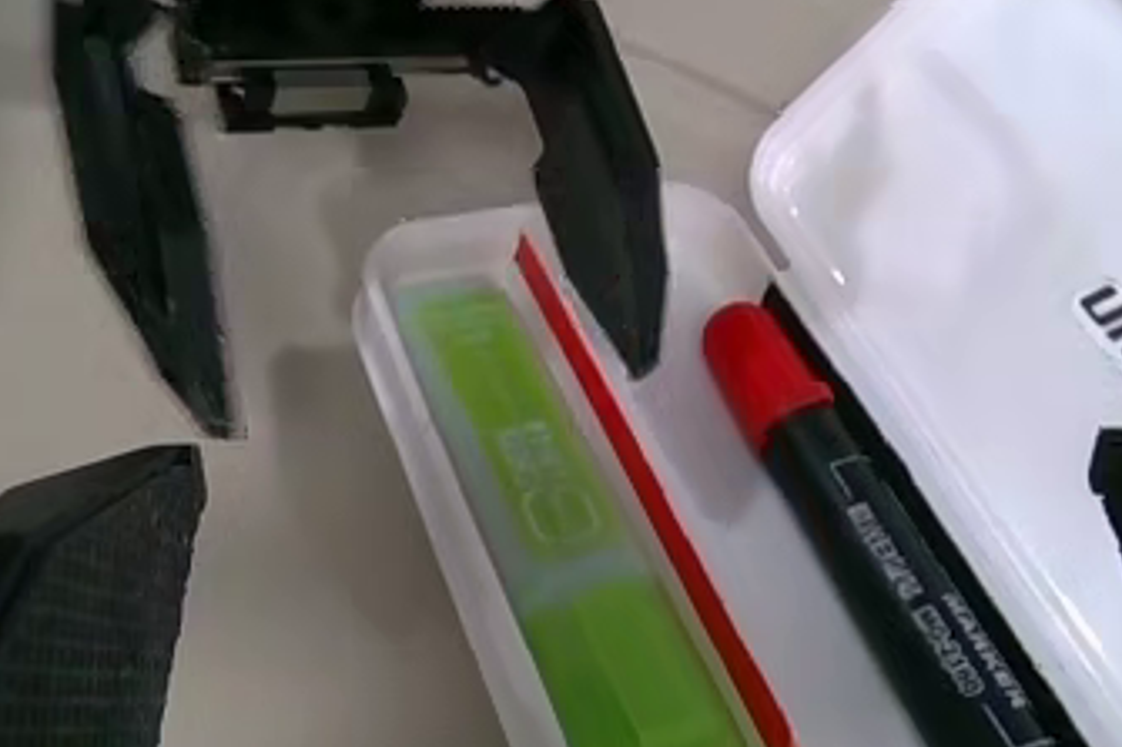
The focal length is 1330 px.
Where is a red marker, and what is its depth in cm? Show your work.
Location: (895, 597)
Opposite edges: (859, 626), (945, 574)
Size in pixels = sqrt((945 - 859)**2 + (626 - 574)**2) = 100 px
Actual size ~ 1.8 cm
Distance = focal length * actual size / size in pixels = 1330 * 1.8 / 100 = 23.9 cm
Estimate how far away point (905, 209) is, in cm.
27.1
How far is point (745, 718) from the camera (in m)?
0.216
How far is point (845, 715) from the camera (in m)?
0.231
